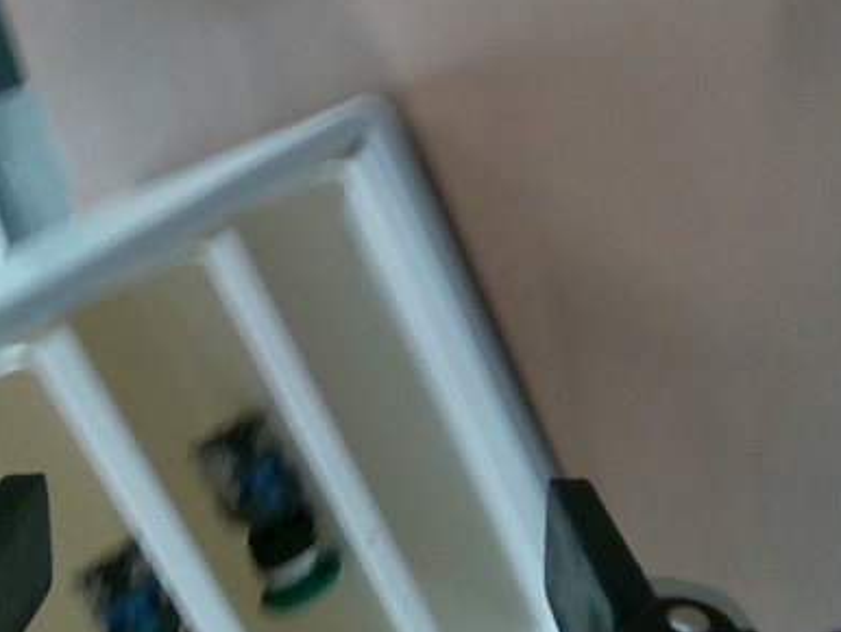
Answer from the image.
1. need to line the fingers up with the button seen at [144, 630], which way, left or right?
left
2. What depth does the camera see the button seen at [144, 630] at in m? Round it. Digits only.
0.32
3. How much should the hand move up or down, in its own frame, to line up with the button seen at [144, 630] in m? Round it.
down 0.11
